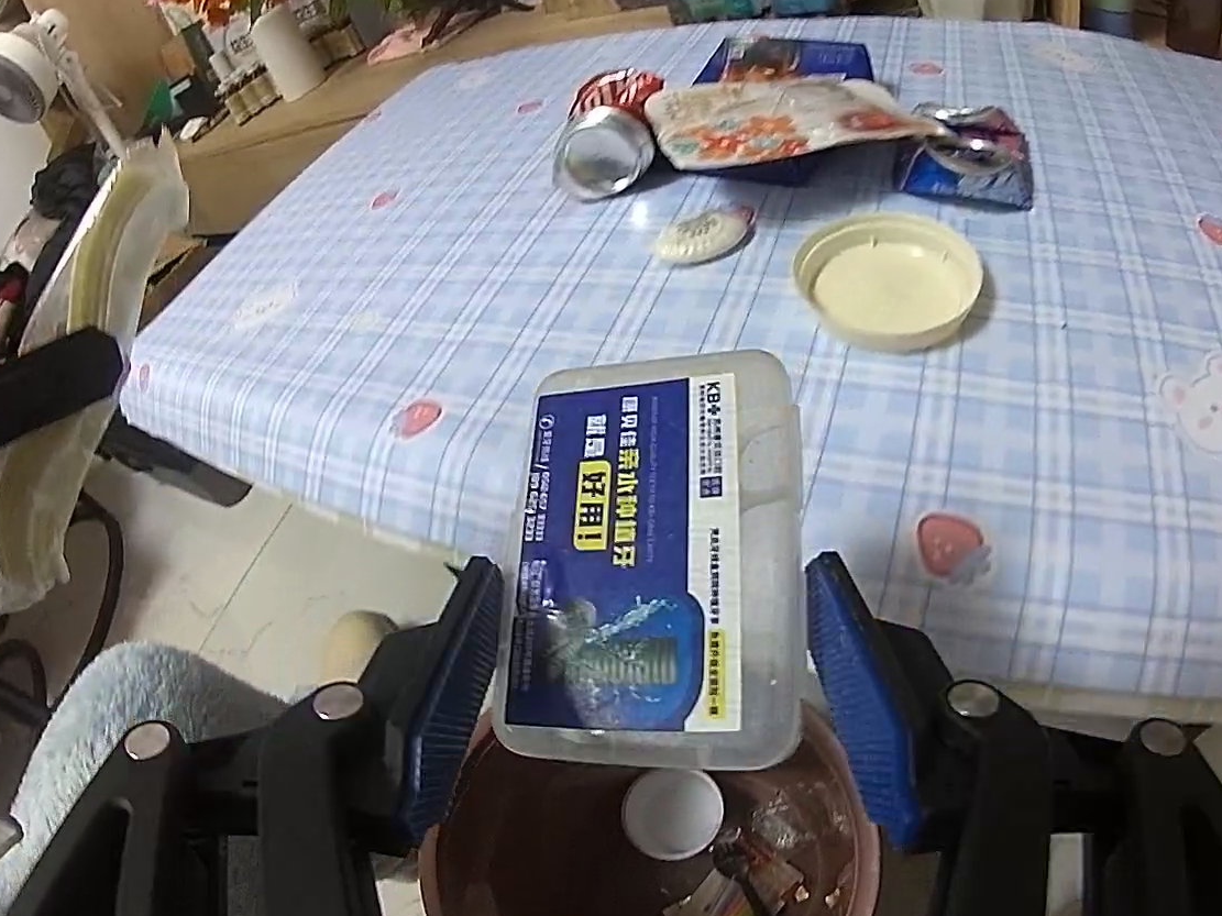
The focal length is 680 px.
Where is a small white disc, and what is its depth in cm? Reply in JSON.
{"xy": [705, 232], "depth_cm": 35.4}
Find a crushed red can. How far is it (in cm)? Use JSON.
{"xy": [607, 141], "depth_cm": 39.0}
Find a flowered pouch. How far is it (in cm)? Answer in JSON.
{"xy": [762, 123], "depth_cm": 35.7}
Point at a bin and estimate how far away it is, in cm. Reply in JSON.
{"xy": [654, 898], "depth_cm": 45.8}
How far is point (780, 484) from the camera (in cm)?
11.4
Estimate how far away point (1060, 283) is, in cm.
28.7
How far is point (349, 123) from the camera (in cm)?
93.3
